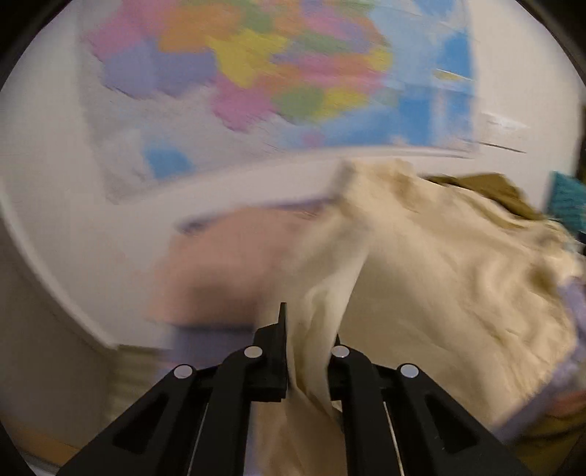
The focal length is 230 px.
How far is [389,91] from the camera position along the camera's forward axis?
13.23 inches

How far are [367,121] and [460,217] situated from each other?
26.3 centimetres

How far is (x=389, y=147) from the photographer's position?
416 mm

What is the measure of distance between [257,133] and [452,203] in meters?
0.411

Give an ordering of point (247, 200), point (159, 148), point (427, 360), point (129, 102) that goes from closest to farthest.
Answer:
point (427, 360)
point (129, 102)
point (159, 148)
point (247, 200)

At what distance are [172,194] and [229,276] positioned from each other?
279 mm

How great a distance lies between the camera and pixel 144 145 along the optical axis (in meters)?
0.366

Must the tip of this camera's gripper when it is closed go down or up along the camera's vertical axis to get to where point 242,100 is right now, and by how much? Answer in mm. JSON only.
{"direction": "up", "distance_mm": 289}

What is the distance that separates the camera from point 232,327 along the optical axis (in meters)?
0.293

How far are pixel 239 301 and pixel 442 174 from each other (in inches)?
20.81

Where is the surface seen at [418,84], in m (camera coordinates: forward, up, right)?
(0.317, 0.331, 0.258)

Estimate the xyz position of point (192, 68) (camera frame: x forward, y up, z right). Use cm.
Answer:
(26.3, 30.1, -16.8)

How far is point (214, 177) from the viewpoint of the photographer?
0.452 meters

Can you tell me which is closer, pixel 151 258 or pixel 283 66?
pixel 283 66

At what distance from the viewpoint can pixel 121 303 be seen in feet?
2.283

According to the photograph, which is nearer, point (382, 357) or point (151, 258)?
point (382, 357)

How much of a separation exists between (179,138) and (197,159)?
61 mm

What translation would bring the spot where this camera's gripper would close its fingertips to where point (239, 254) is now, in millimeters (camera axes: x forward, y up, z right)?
(246, 21, -89)

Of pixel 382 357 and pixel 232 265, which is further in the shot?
pixel 232 265

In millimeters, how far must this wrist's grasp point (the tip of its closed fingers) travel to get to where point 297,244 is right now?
238

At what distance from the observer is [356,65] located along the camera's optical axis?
0.997 feet

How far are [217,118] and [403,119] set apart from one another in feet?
1.207

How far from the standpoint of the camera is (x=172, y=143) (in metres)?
0.375

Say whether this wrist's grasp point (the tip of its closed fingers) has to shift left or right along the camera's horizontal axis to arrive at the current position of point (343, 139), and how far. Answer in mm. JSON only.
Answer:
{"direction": "right", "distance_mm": 103}

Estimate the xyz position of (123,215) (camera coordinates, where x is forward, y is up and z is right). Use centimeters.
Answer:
(49.5, 8.6, -47.1)

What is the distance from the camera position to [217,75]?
0.932 feet

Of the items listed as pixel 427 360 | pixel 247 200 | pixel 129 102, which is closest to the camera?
pixel 427 360
